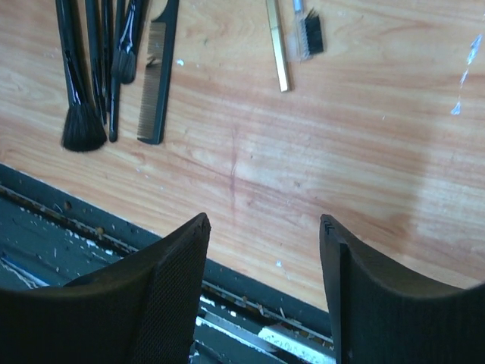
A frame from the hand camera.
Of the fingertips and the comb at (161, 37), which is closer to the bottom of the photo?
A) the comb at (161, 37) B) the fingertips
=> B
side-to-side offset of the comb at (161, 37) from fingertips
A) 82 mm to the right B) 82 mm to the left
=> B
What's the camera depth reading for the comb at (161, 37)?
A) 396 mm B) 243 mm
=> B
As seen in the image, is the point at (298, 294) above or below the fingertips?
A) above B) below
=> B
